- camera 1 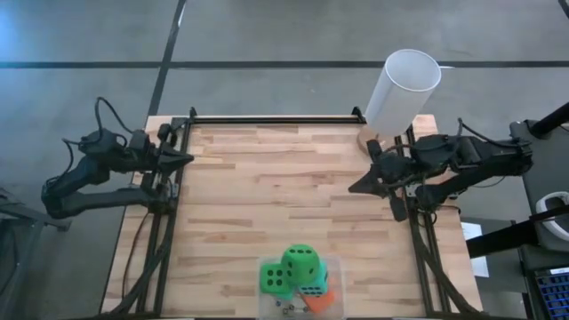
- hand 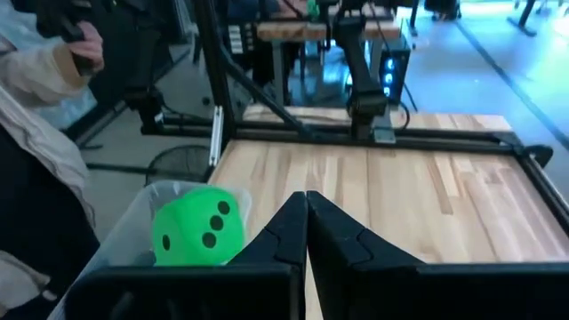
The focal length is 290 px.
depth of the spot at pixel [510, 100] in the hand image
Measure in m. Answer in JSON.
{"value_m": 2.47}

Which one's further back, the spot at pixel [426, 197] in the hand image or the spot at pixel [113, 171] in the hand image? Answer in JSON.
{"value": "spot at pixel [113, 171] in the hand image"}

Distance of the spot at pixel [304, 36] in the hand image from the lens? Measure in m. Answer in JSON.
{"value_m": 1.59}

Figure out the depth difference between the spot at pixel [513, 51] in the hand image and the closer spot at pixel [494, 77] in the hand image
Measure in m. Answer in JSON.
{"value_m": 0.43}

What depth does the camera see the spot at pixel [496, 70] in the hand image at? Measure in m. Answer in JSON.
{"value_m": 2.92}

